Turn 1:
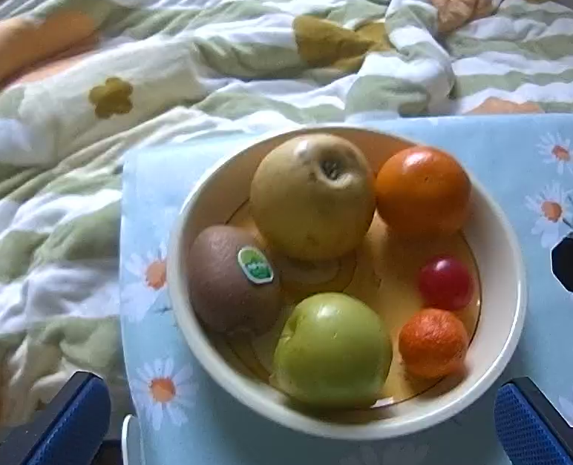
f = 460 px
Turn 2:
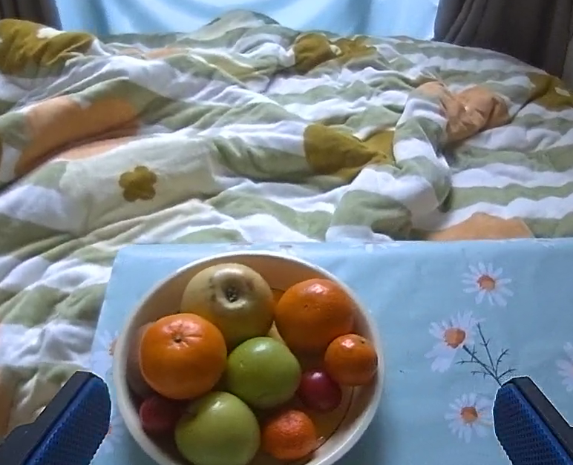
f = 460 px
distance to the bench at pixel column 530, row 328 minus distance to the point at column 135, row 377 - 2.7 inches.
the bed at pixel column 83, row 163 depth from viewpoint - 29.4 inches.
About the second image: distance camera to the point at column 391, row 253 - 17.1 inches.
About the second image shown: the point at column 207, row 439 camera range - 10.1 inches.
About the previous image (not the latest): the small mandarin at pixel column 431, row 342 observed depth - 8.3 inches.
